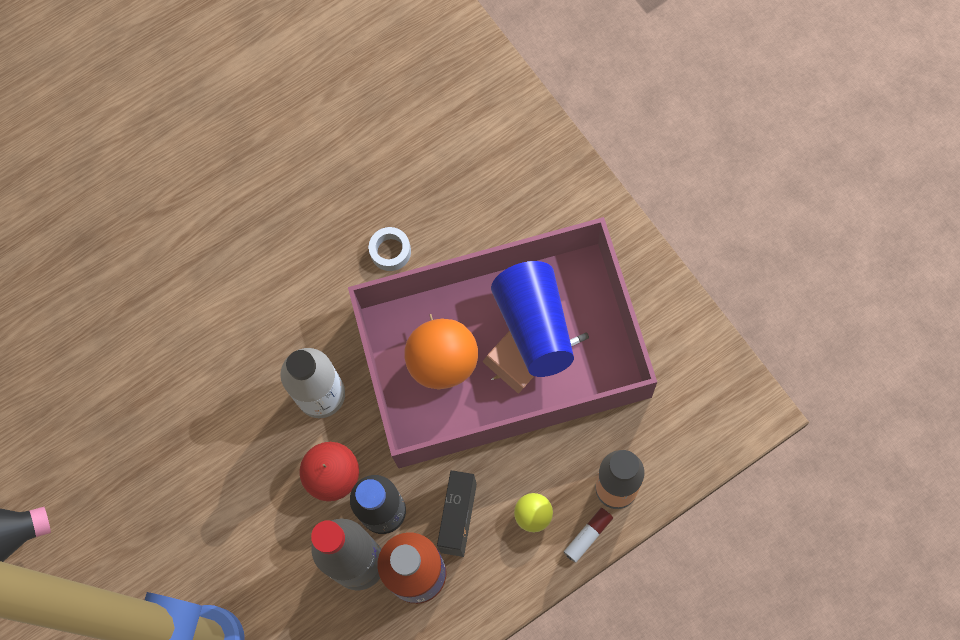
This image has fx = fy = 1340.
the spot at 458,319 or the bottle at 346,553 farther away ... spot at 458,319
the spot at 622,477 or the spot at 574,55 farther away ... spot at 574,55
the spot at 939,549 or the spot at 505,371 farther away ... spot at 939,549
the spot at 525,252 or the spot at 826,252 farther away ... spot at 826,252
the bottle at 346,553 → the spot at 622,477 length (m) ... 0.29
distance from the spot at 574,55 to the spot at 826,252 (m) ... 0.64
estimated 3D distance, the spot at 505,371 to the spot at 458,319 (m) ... 0.10
